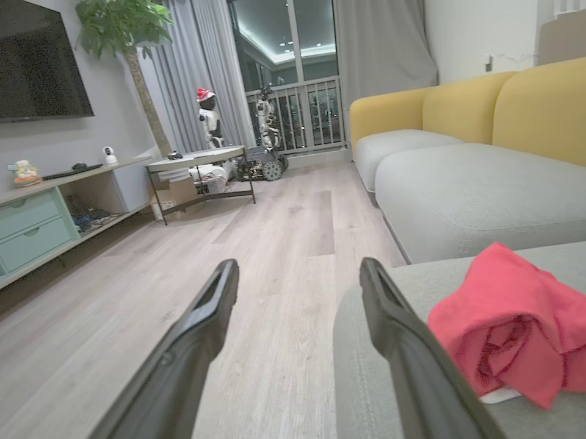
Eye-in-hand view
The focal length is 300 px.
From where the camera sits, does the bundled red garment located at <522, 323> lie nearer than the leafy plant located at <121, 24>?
yep
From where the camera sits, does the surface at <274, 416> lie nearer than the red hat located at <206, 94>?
yep
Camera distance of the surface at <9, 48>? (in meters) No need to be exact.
Around 1.75 m.
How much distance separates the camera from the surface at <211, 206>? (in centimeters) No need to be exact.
The depth is 265 cm.
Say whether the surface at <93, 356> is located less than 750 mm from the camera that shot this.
nope
